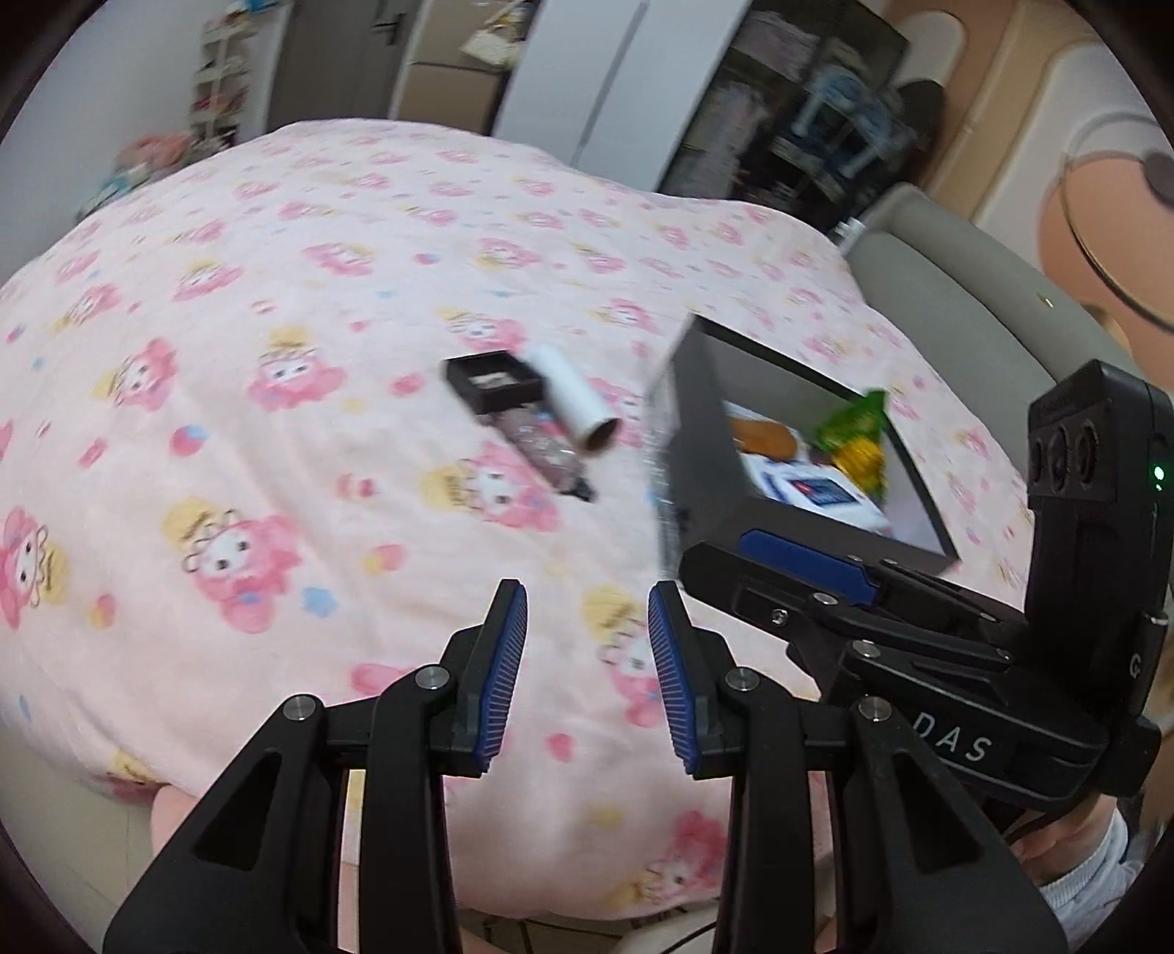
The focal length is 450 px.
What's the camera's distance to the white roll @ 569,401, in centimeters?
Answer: 37.6 centimeters.
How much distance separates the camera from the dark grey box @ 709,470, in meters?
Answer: 0.320 meters.
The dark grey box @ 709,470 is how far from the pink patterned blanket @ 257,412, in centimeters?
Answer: 34.3 centimeters.
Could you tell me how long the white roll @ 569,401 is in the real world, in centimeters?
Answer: 11.6 centimeters.
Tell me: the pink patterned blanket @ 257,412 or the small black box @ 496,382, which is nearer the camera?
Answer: The pink patterned blanket.
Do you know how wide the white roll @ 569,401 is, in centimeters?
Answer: 4.0 centimeters.
